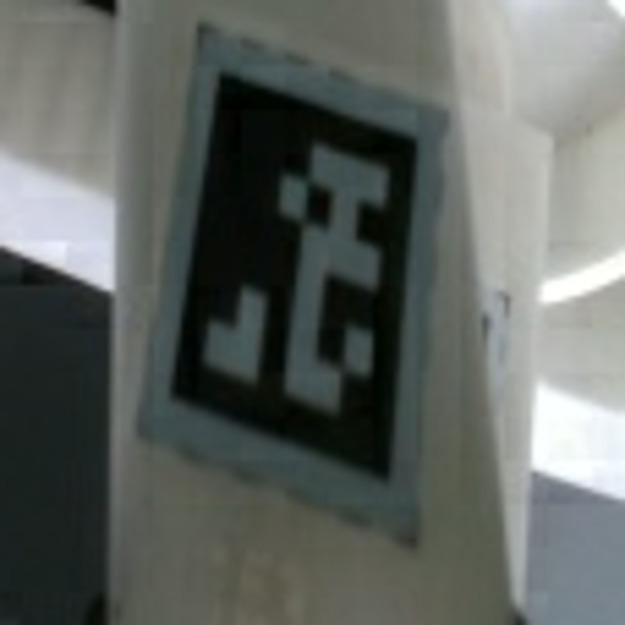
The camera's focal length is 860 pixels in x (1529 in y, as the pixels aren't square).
Roughly how far is pixel (572, 233) from pixel (84, 386) in the actual scene? 16.7cm
Out of pixel (46, 2) and pixel (600, 167), which is closer in? Pixel (600, 167)
Tell me how far into the scene pixel (84, 386) sits, measured from the camera. 28.1cm
